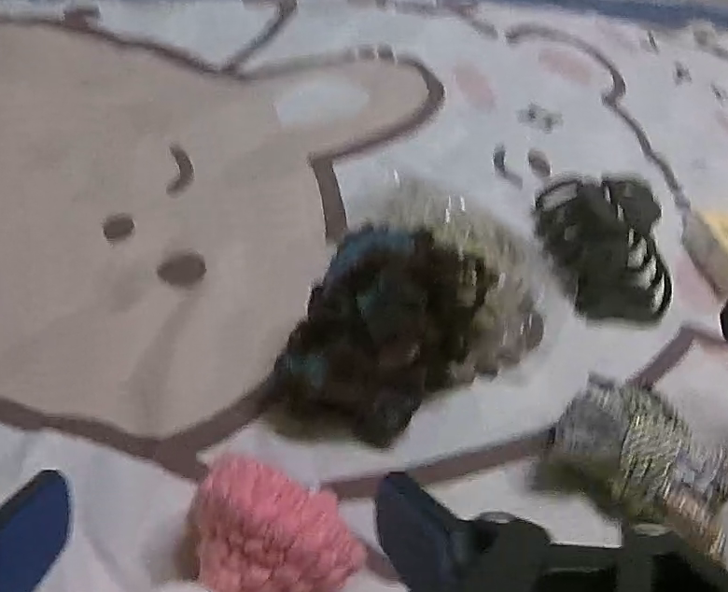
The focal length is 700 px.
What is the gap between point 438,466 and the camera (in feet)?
0.938

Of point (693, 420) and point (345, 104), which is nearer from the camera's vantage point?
point (693, 420)

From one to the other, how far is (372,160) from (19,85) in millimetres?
228

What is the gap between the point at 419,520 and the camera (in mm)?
116

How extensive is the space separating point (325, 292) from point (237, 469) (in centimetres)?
8.2

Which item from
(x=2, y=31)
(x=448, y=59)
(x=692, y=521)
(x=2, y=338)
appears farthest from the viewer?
(x=448, y=59)

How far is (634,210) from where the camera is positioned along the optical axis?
13.93 inches

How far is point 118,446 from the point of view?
0.854 feet

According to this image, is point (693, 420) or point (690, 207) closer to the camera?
point (693, 420)

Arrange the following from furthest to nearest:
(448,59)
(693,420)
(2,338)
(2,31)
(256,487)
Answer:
(448,59) > (2,31) > (693,420) > (2,338) > (256,487)

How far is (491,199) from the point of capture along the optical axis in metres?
0.407

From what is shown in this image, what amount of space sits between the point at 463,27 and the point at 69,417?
43.0 centimetres

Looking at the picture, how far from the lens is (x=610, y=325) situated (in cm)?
35.4

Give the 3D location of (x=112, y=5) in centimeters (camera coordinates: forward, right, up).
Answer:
(44.8, -17.3, 21.3)

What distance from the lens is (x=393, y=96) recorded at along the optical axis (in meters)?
0.458

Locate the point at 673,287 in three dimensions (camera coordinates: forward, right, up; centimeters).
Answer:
(38.2, 18.4, 0.6)

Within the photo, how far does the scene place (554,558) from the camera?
0.307 feet

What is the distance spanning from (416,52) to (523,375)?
0.277 metres

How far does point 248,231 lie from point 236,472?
171 mm

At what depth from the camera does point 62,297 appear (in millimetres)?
308

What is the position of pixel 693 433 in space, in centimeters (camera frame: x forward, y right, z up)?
(31.4, 16.7, -6.5)

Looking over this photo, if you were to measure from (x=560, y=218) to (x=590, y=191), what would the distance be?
0.024 metres

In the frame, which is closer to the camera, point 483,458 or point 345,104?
point 483,458
